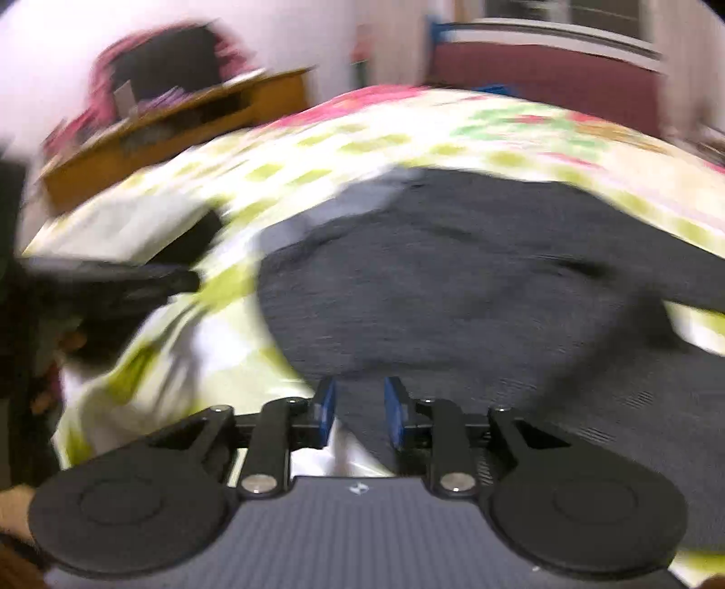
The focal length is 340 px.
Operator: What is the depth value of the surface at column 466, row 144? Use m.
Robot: 0.521
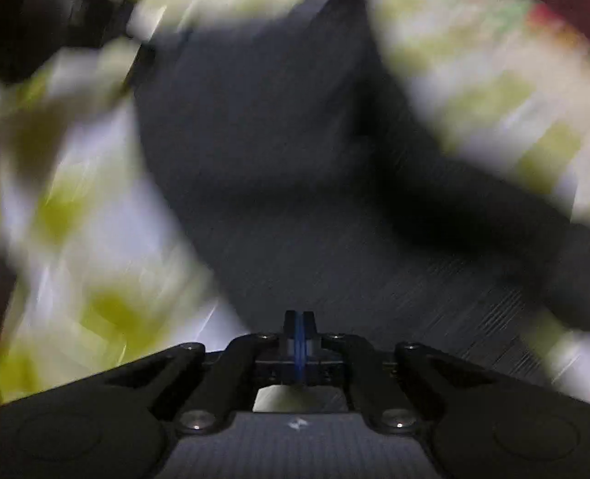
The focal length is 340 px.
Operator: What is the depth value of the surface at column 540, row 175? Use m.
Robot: 0.304
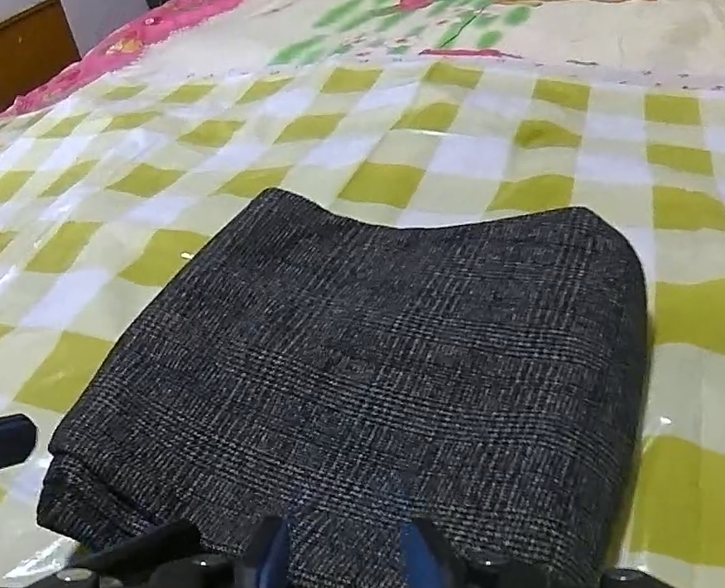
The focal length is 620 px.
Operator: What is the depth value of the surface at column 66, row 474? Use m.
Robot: 0.205
